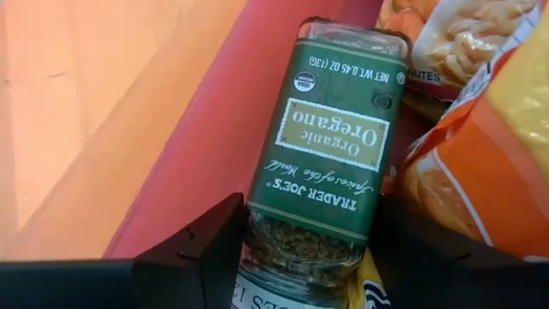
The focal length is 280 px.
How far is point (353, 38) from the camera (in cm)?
9.2
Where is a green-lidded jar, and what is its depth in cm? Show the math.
Position in the image: (319, 172)
Opposite edges: (292, 279), (356, 27)
Span in pixels = √((356 - 292)² + (279 - 27)²) = 260 px
Actual span ≈ 8.5 cm
Depth = focal length · actual span / span in pixels = 280 · 8.5 / 260 = 9.2 cm
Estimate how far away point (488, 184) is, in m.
0.07
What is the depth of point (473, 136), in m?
0.07
